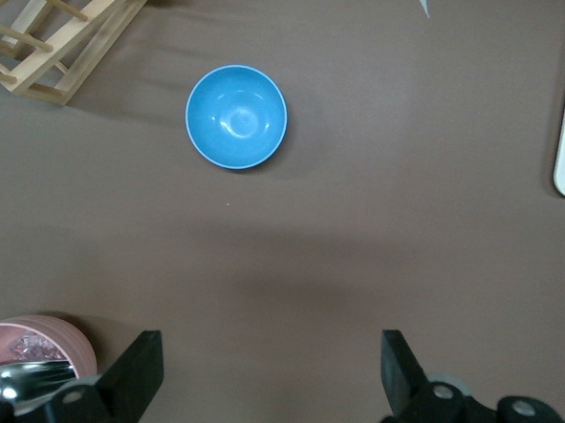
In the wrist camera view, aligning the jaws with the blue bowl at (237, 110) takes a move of seven centimetres to the left and fifteen centimetres up.
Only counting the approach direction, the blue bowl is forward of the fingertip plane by thirty-seven centimetres.
